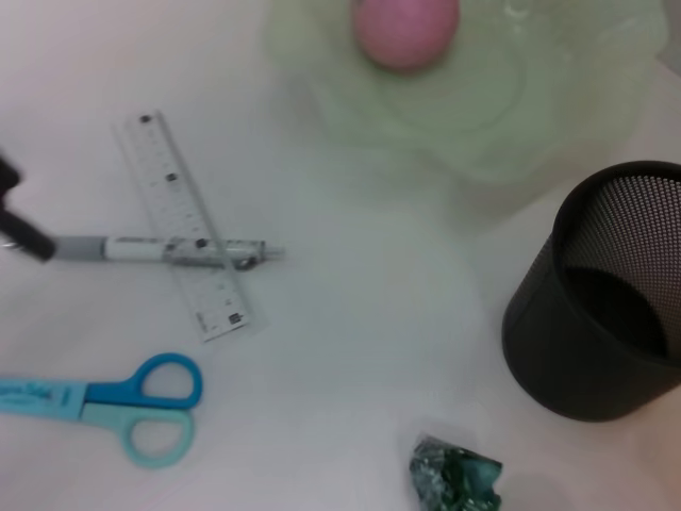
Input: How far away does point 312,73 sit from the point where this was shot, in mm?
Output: 411 millimeters
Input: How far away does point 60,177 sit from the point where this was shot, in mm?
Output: 380 millimeters
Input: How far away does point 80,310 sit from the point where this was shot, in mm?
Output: 343 millimeters
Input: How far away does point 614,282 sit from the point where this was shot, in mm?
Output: 333 millimeters
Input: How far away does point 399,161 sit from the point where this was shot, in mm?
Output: 383 millimeters
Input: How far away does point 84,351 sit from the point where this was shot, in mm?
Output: 333 millimeters
